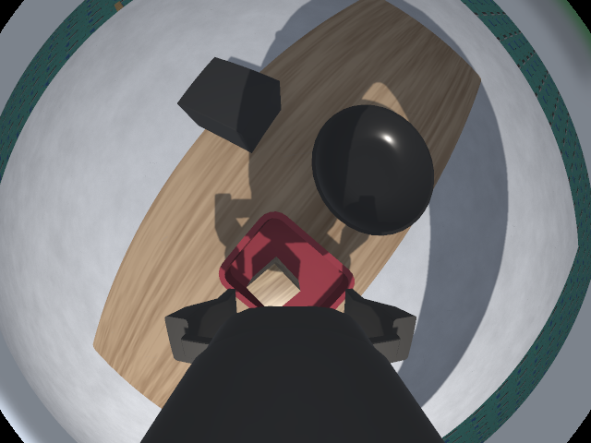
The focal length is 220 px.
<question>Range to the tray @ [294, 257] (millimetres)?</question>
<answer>191 millimetres</answer>
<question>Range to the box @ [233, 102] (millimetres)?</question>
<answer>140 millimetres</answer>
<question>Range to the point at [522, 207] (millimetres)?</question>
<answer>207 millimetres</answer>
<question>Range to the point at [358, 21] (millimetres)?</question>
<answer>193 millimetres</answer>
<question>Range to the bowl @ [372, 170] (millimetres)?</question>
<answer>192 millimetres</answer>
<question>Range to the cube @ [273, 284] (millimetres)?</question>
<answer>161 millimetres</answer>
